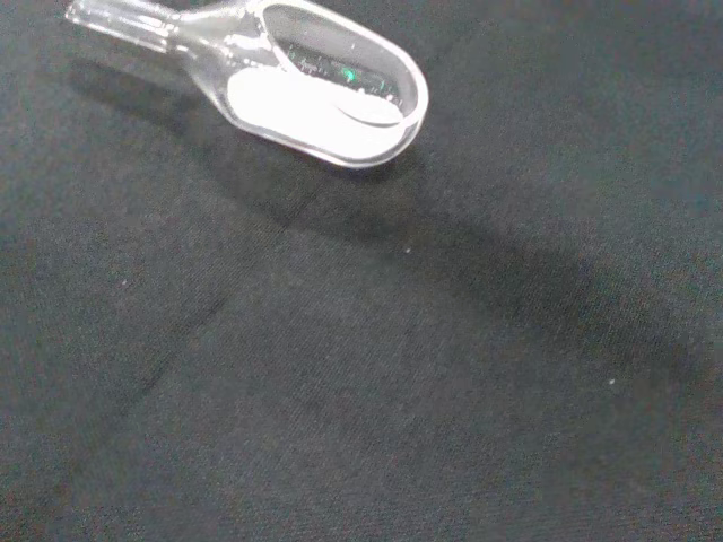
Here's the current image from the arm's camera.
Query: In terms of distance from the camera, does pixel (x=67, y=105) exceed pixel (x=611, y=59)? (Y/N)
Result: N
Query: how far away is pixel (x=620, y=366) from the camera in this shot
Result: 5.9 in
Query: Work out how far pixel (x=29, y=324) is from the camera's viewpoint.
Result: 5.8 in
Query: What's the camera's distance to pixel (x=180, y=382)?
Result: 5.6 in
